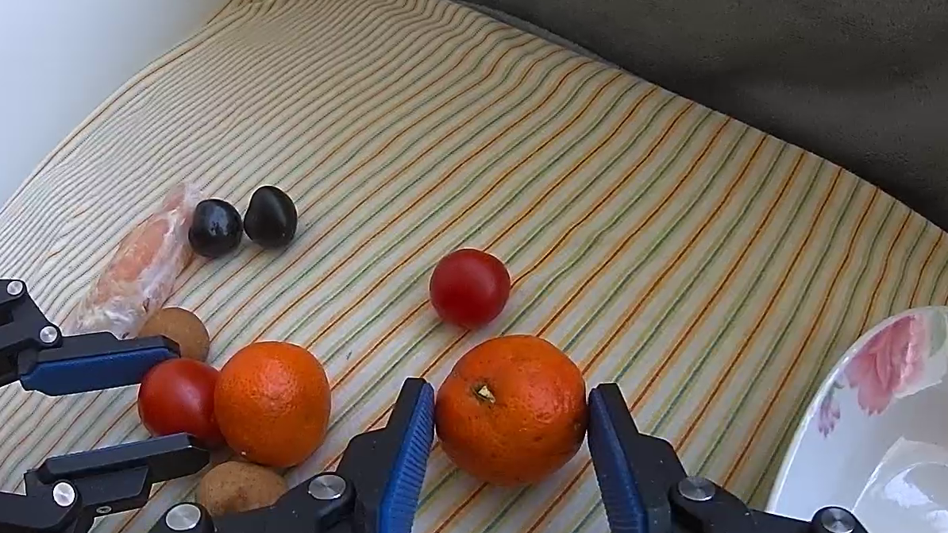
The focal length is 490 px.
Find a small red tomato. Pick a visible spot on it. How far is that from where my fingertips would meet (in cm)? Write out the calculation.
Where the fingertips would meet: pixel (509, 406), depth: about 12.9 cm
Small red tomato: pixel (469, 287), depth: about 14.7 cm
Ahead = object depth - fingertip depth = 14.7 - 12.9 = 1.8 cm
Right of the fingertips: about -1.2 cm
Down from the fingertips: about -3.2 cm
Total distance = sqrt(ahead^2 + right^2 + down^2) = sqrt(1.8^2 + (-1.2)^2 + (-3.2)^2) = 3.9 cm
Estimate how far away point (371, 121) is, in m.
0.219
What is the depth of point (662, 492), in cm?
7.8
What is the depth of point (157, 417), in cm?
11.8
